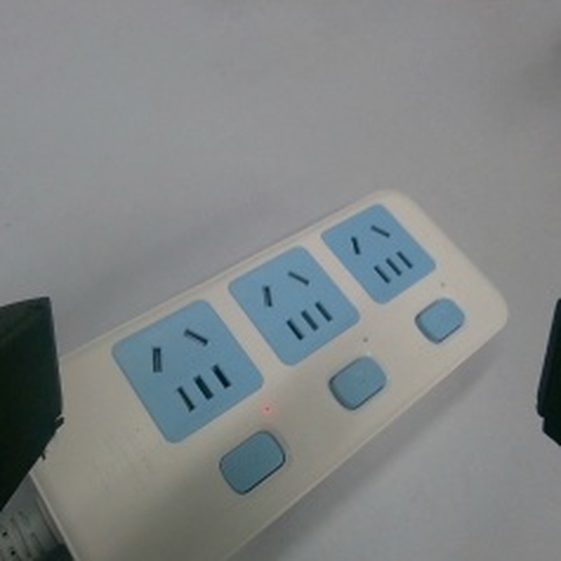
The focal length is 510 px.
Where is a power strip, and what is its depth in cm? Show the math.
Position in the image: (229, 394)
Edges: (209, 281), (317, 482)
Size in the image = √((317 − 209)² + (482 − 281)²) = 228 px
Actual size ≈ 7.1 cm
Depth = focal length × actual size / size in the image = 510 × 7.1 / 228 = 15.9 cm
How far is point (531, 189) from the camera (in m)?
0.28
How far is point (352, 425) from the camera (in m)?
0.16
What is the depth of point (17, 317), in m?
0.08
